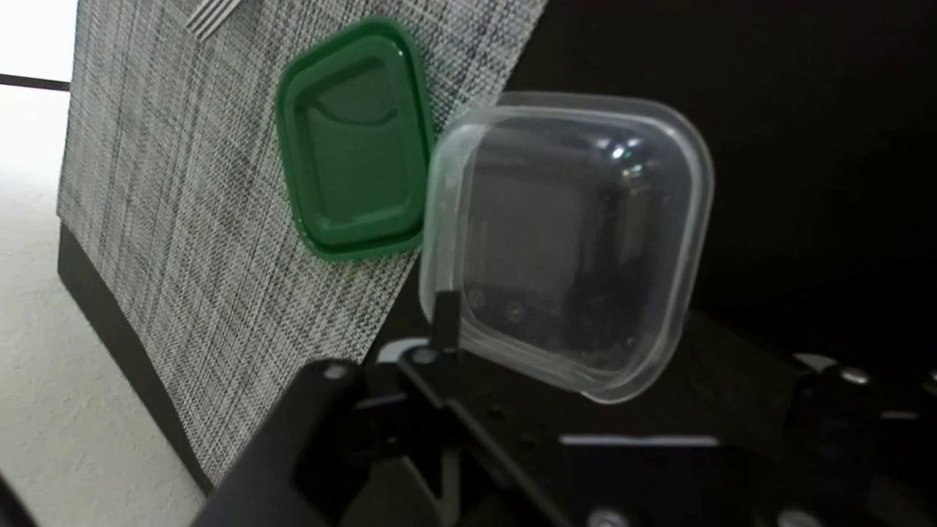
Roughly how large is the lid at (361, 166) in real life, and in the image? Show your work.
True span ≈ 9.3 cm
Edge pixels: (338, 33), (377, 256)
Span in pixels = √((377 - 338)² + (256 - 33)²) = 226 px
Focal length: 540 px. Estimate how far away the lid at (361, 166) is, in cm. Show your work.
Distance from the camera = focal length · true span / span in pixels = 540 · 9.3 / 226 = 22.2 cm
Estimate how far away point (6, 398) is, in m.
0.38
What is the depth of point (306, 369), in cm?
11.5
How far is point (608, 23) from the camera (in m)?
0.16
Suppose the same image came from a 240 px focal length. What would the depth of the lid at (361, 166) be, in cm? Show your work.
Distance from the camera = focal length · true span / span in pixels = 240 · 9.3 / 226 = 9.9 cm
